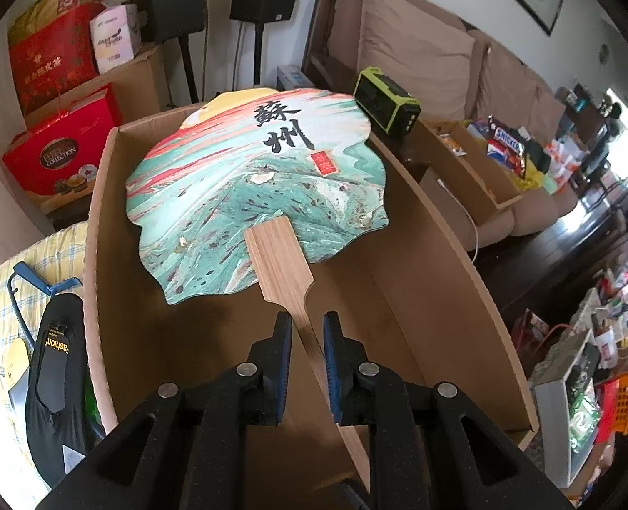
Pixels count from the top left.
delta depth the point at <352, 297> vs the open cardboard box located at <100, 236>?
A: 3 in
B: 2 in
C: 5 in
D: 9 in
C: 5 in

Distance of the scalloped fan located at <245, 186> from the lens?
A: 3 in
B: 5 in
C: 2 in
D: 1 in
B: 5 in

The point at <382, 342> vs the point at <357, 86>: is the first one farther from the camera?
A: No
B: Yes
A: No

